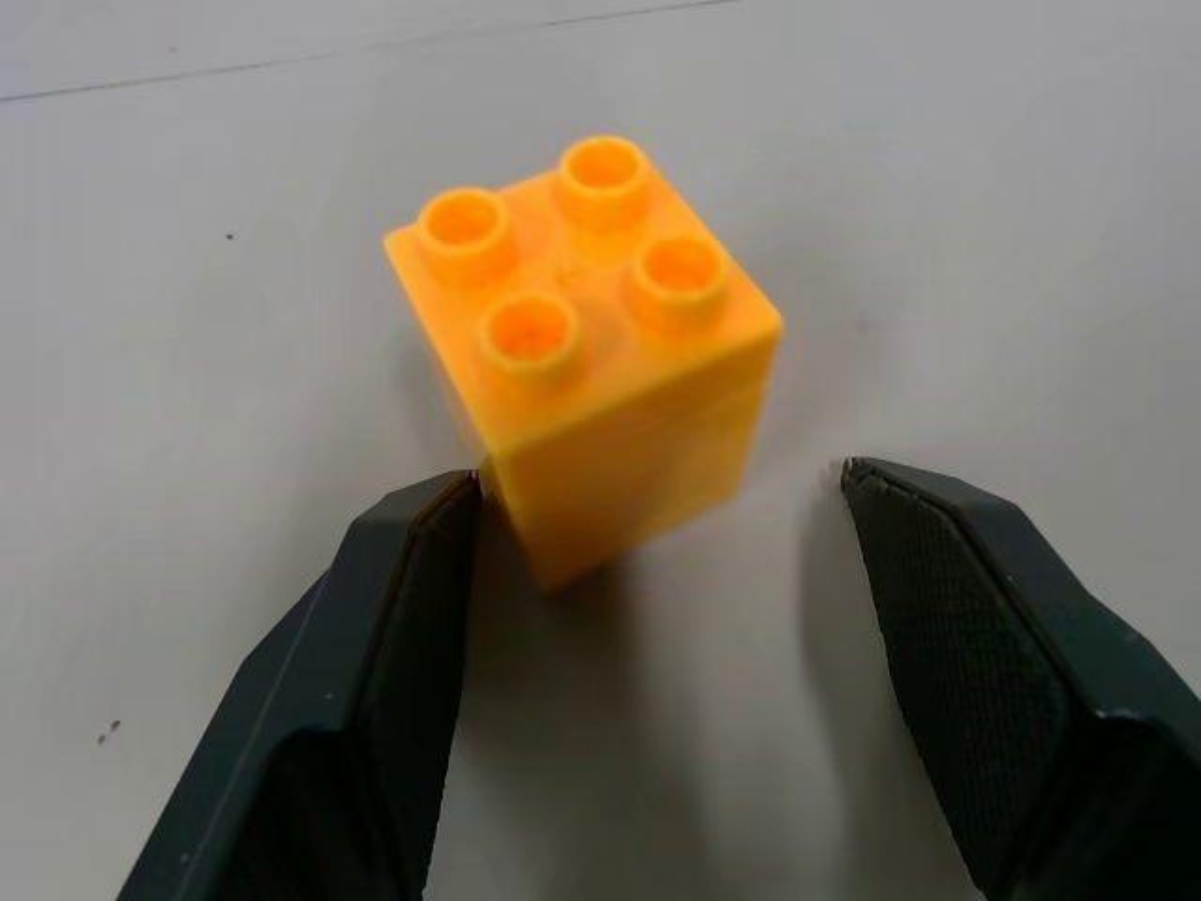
<question>Along its longest axis, how long is the yellow-orange cube in inches? Roughly is fine. Format: JSON</question>
<answer>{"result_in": 2}</answer>
<question>Would you say the yellow-orange cube is wider than 2 inches? Format: JSON</question>
<answer>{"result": false}</answer>
